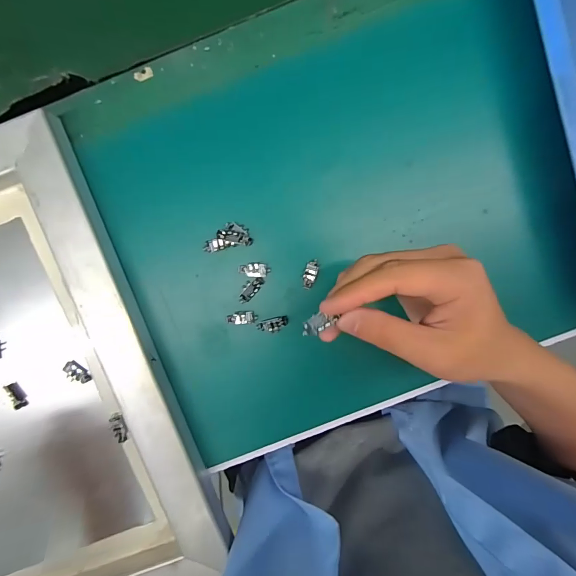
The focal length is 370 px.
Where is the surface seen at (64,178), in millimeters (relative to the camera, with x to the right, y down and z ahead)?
(-175, -86, 287)

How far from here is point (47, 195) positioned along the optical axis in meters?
0.287

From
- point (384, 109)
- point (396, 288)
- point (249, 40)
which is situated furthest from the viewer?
point (384, 109)

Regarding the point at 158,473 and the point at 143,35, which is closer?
the point at 158,473

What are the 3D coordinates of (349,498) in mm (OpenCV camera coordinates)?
(59, 200, 349)

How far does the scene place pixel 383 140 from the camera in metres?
0.354

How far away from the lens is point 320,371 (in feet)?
1.237

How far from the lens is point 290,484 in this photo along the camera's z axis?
36.3 centimetres

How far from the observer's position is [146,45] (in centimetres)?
42.4

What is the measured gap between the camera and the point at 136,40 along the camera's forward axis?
1.358 ft

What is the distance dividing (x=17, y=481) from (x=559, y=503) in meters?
0.481

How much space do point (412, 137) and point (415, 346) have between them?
22.5 cm

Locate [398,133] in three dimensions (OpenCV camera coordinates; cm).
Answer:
(10.5, -14.7, 34.8)

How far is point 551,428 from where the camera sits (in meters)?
0.284

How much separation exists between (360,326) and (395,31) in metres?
0.258

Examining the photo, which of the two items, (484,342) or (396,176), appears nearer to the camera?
(484,342)

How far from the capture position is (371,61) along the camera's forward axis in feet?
1.050

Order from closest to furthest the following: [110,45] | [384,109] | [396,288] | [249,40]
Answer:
1. [396,288]
2. [249,40]
3. [384,109]
4. [110,45]

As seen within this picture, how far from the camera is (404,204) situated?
370 mm

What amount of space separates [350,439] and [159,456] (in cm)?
20.0

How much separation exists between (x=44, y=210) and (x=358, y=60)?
0.948 feet

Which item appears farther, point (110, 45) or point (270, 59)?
point (110, 45)

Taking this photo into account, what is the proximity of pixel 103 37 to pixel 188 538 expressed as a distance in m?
0.494
